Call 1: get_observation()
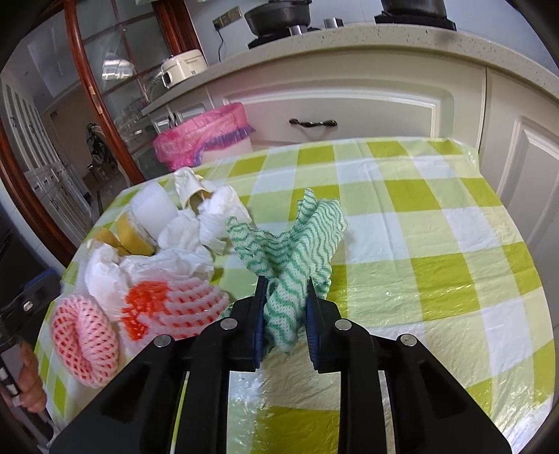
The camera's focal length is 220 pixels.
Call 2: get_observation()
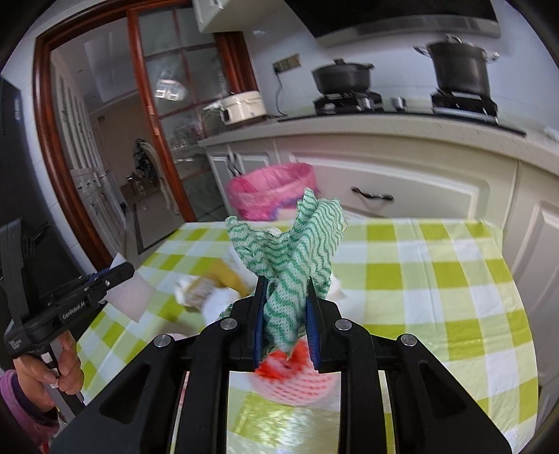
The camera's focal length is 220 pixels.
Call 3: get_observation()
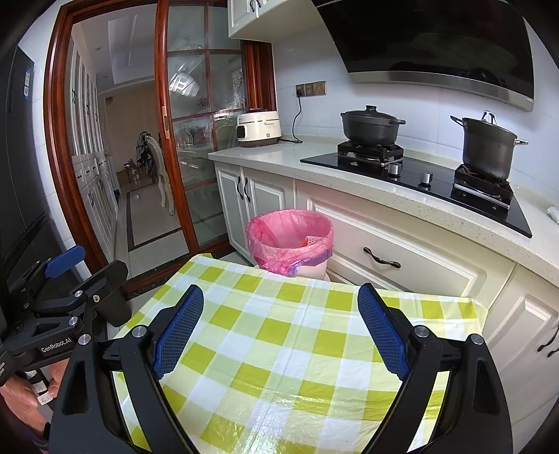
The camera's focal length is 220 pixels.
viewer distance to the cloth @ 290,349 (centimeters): 35.7
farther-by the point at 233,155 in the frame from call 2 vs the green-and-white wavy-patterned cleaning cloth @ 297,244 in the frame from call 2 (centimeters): 90.4
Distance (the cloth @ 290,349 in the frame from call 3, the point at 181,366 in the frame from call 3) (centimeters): 21.4
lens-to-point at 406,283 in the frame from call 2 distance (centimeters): 27.0
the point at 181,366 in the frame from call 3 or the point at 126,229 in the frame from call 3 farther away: point at 126,229 in the frame from call 3
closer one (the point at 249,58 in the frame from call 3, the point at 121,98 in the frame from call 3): point at 249,58 in the frame from call 3
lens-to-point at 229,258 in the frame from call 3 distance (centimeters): 166.5
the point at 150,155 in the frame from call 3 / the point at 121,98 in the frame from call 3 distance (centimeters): 317.7
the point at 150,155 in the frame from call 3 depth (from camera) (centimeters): 216.6
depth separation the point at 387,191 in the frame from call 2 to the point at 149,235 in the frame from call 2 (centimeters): 176.4
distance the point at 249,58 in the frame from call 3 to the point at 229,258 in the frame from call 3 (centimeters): 160.1
